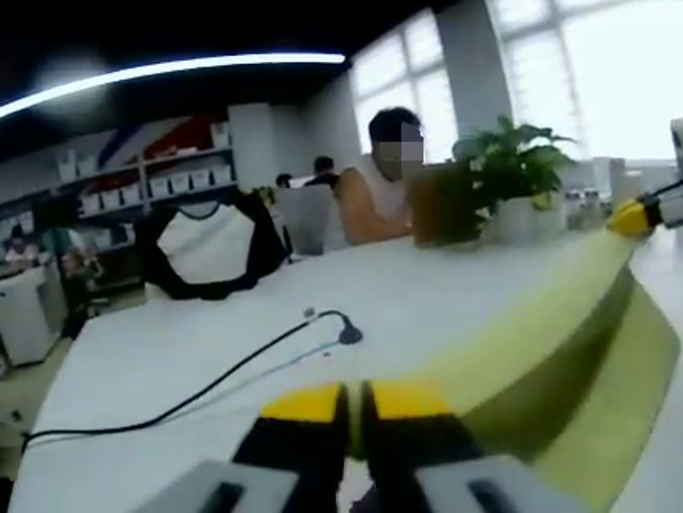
What's the depth of the white table at (x=190, y=351) in this frame (m)? Roughly is fine. Number only. Answer: 0.5
closest to cam between the point at (x=636, y=258) and the point at (x=152, y=453)? Answer: point at (x=152, y=453)
Work out how far the point at (x=518, y=31) is from the camera's viewpoint. Answer in m. Roughly is fine. Number only. Answer: 1.9
What's the distance between the white table at (x=190, y=351) and the point at (x=500, y=34) (m)? Roughly is fine. Number only. Answer: 3.0
Which sits further from the lens, the point at (x=500, y=34) or the point at (x=464, y=51)? Answer: point at (x=464, y=51)
How far are the point at (x=518, y=31) and the point at (x=464, y=51) from each other (m)? Roughly is fine. Number only. Answer: 0.6
